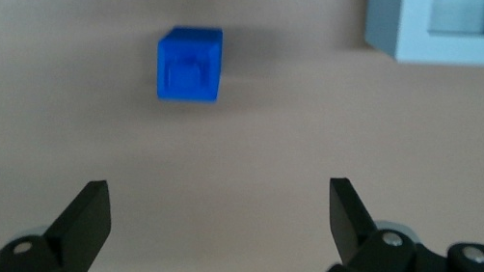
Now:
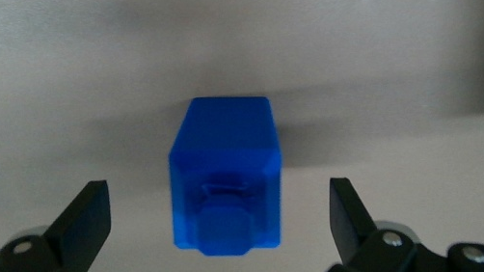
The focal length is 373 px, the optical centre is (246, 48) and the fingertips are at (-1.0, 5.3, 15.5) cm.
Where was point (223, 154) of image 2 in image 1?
[188, 44]
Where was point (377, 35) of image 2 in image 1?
out of view
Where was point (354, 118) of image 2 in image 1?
[274, 48]
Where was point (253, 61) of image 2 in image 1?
[214, 5]
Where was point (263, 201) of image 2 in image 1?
[208, 70]
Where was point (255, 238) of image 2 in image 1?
[202, 91]
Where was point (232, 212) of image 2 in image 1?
[190, 69]
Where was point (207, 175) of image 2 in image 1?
[178, 54]
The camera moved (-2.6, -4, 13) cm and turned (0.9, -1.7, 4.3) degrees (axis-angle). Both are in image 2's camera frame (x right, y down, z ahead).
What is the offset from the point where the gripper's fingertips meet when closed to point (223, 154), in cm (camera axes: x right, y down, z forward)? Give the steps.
In image 1: (188, 44)
Lens distortion: small
Without the rotation = (188, 44) rotated by (-0.9, 1.7, -4.3) degrees = (199, 54)
Shift in y = 54 - 154 = -100 px
Pixels from centre = 54 - 48 = 6 px
Depth = (focal length * move down - pixels from centre * move ahead) / shift = (373 * (-4) - 6 * 13) / (-100) = (-1492 - 78) / (-100) = -1570 / (-100) = 15.7 cm
Right of the camera = (x - centre x) * depth / focal length = (223 - 246) * 15.7 / 373 = -1.0 cm
Down from the camera = (y - centre y) * depth / focal length = (154 - 48) * 15.7 / 373 = 4.5 cm
Offset = (right, down, depth) - fingertips = (-1.0, 4.5, 15.7) - (-1.0, 5.3, 15.5) = (0.0, -0.8, 0.2) cm
Between the fingers? yes
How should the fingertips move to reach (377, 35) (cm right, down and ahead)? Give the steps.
In image 1: out of view, so can't triangulate
Estimated depth: about 21.2 cm
Right of the camera = (x - centre x) * depth / focal length = (377 - 246) * 21.2 / 373 = 7.4 cm
Down from the camera = (y - centre y) * depth / focal length = (35 - 48) * 21.2 / 373 = -0.7 cm
Offset = (right, down, depth) - fingertips = (7.4, -0.7, 21.2) - (-1.0, 5.3, 15.5) = (8.4, -6.0, 5.7) cm
Between the fingers? no
